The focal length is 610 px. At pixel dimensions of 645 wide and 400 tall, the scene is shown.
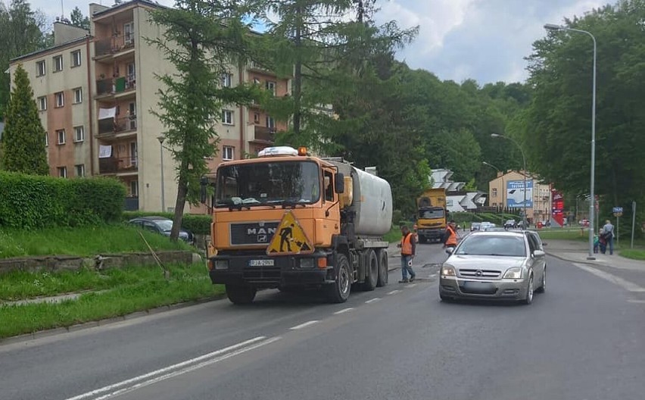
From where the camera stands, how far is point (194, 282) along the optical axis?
1544cm

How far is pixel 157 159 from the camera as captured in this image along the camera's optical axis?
39.9m

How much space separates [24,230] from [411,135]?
3467 cm

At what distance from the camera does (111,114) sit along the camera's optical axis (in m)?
41.6

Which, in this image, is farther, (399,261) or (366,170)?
(399,261)

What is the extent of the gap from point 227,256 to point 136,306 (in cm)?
207

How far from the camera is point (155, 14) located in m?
18.3

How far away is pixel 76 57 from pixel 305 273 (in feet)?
124

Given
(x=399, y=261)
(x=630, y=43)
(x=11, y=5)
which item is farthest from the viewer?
(x=11, y=5)

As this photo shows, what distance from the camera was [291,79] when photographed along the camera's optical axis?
26.4 m

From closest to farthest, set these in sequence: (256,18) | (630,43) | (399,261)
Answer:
(256,18) < (399,261) < (630,43)

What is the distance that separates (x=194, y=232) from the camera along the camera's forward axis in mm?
29453

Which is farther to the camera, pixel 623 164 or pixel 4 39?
pixel 4 39

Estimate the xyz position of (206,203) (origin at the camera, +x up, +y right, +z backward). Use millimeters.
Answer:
(-89, -3051, -16031)

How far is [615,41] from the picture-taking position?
40.4m

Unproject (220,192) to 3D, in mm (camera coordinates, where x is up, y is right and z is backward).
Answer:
(151, -2144, -12859)

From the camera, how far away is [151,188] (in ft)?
130

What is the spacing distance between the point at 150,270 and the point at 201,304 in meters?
3.76

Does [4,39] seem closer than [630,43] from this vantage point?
No

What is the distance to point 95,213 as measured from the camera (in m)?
18.4

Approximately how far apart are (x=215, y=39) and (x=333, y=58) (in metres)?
6.96

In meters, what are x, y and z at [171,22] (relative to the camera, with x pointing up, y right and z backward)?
(5.31, -4.52, -18.28)

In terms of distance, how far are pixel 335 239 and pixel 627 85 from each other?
3395 cm
